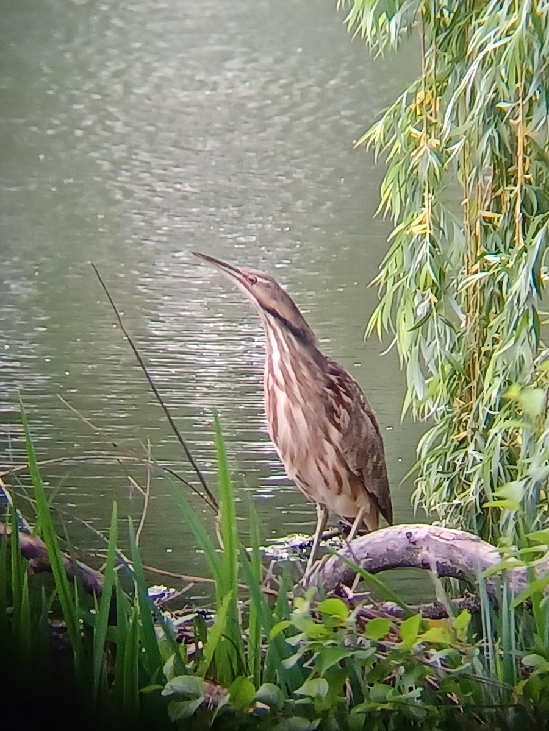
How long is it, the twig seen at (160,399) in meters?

0.42m

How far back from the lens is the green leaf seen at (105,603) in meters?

1.82m

